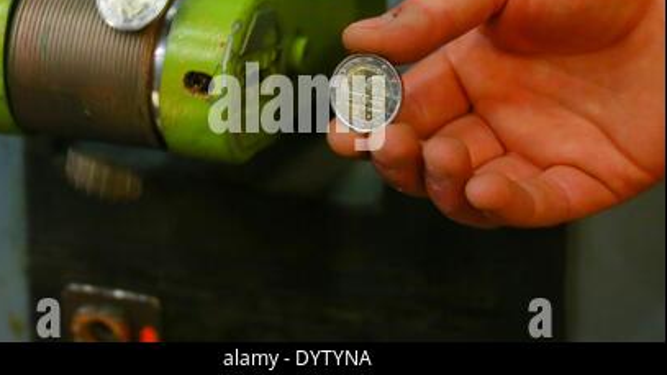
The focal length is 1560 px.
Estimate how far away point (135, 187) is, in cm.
63.2
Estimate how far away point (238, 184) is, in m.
0.628
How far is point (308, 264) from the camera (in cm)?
62.1
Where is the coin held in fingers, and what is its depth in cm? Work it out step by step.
Pixel: (366, 92)
Opposite edges: (359, 54), (371, 131)
Span in the image = √((371 − 359)² + (131 − 54)²) = 78 px
Actual span ≈ 2.5 cm
Distance = focal length × actual span ÷ span in the image = 1560 × 2.5 ÷ 78 = 50.0 cm
